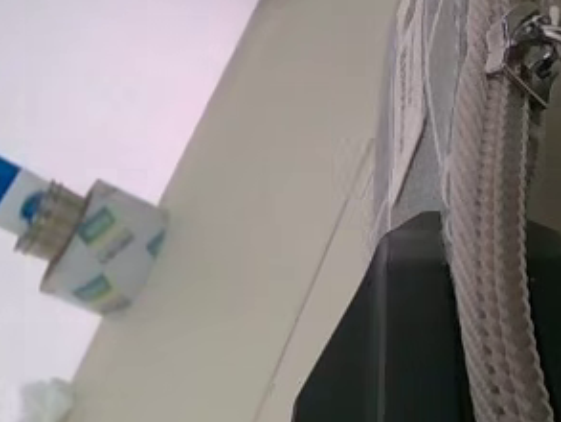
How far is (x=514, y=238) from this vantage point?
0.07 m

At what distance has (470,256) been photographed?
6.6 cm

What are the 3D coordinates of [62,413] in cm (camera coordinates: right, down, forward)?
(-15.4, 14.4, 57.6)

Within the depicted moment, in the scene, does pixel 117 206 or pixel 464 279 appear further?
pixel 117 206

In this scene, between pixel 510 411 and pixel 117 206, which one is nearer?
pixel 510 411

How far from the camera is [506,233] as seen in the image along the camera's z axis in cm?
6.6

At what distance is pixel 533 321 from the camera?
64mm

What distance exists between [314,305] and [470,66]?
22.0 centimetres

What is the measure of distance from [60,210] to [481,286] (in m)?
0.52

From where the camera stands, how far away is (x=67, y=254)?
55.0 centimetres

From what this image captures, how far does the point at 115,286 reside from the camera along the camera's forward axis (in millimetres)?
557

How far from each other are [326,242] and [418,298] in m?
0.24

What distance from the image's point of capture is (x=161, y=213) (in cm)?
58.3

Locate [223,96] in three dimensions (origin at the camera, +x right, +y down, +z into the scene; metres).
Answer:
(-0.045, -0.093, 0.626)

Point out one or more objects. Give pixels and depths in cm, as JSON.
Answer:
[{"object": "slider", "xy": [521, 48], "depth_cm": 7.1}]

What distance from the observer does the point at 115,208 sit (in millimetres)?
561
